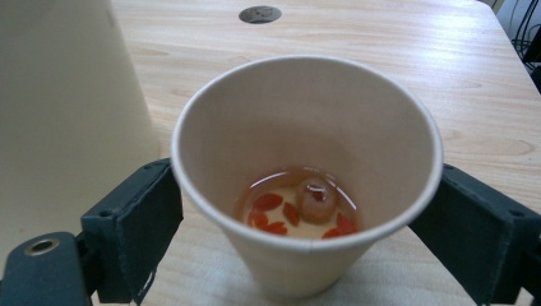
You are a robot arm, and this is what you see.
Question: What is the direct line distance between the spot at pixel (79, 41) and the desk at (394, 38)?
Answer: approximately 26.5cm

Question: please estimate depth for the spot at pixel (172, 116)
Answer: approximately 20.8cm

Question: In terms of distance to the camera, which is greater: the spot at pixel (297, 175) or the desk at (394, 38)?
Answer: the desk at (394, 38)

